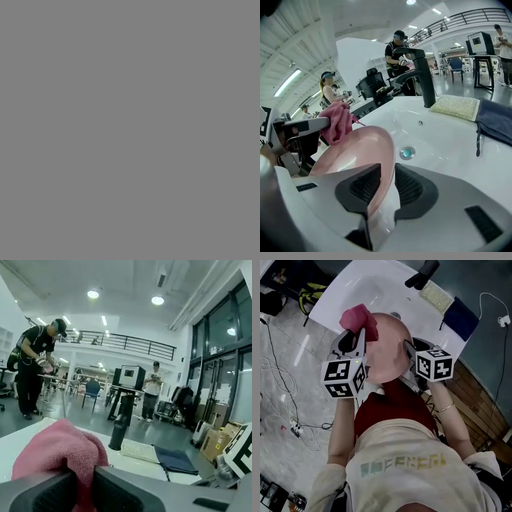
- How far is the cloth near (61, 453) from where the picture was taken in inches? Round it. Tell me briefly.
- It's about 3 inches away.
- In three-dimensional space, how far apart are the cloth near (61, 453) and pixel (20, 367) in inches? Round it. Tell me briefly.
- ~69 inches
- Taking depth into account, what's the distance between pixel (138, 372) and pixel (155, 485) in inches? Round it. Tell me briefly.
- Best guess: 100 inches.
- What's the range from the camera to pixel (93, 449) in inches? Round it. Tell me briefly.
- The depth is 4 inches.
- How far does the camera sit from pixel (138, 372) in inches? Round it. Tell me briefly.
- I'd say 101 inches.
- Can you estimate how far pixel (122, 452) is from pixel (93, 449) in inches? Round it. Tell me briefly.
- Looks like 11 inches.
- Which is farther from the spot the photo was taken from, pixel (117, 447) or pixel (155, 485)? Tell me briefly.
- pixel (117, 447)
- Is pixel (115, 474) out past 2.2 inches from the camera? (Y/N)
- Y
